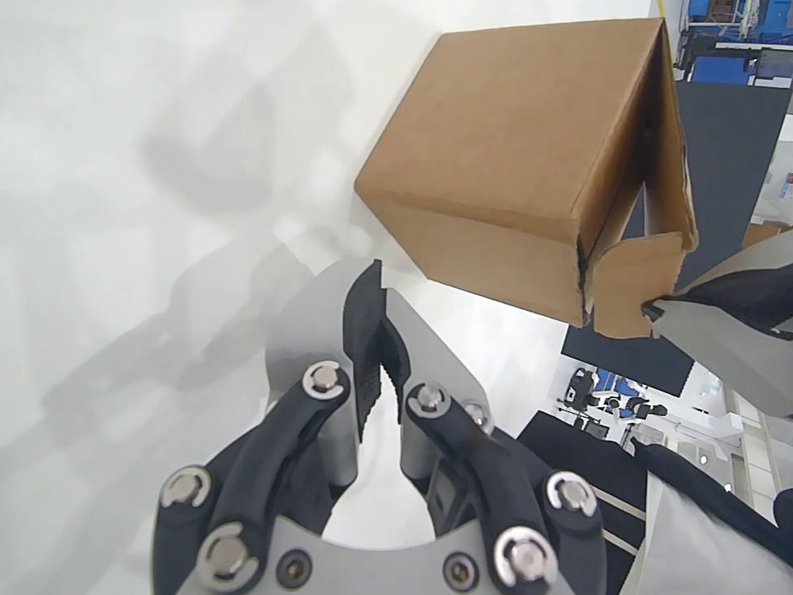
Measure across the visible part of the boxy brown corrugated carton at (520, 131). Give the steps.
True size: about 10.8 cm
Edge pixels: (513, 27), (533, 311)
Size in the image = sqrt((533 - 513)^2 + (311 - 27)^2) = 285 px
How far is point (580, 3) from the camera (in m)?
0.274
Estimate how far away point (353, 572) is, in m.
0.058
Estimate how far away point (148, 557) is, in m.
0.120
